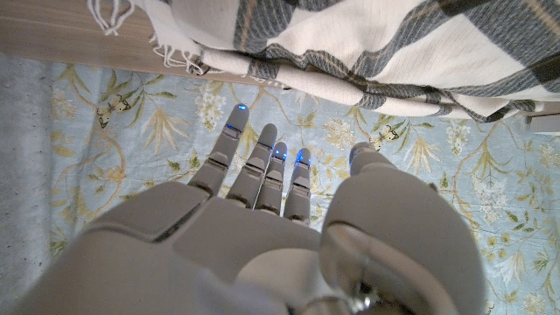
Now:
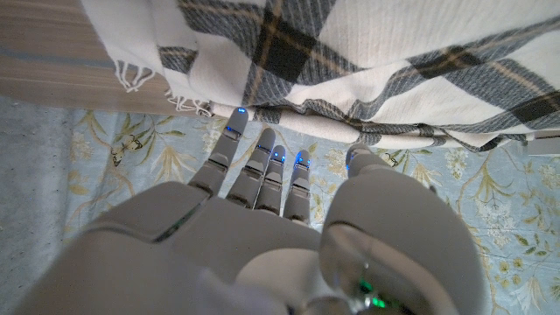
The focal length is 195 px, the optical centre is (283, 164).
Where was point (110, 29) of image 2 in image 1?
out of view
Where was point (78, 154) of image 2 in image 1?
[60, 113]
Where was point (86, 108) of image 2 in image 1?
[65, 61]
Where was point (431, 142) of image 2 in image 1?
[437, 109]
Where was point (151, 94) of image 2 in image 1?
[135, 43]
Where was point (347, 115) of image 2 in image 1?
[352, 70]
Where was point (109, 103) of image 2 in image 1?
[90, 55]
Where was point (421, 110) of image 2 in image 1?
[433, 66]
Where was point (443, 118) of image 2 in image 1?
[455, 77]
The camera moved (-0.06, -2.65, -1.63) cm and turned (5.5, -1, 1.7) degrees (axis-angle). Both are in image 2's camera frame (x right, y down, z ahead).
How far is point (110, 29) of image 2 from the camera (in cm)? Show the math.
In image 1: out of view, so can't triangulate
Depth ≈ 16.9 cm
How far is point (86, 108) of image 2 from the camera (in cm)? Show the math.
In image 1: (65, 61)
Lens distortion: small, but non-square pixels can throw off triangulation
Depth ≈ 45.9 cm
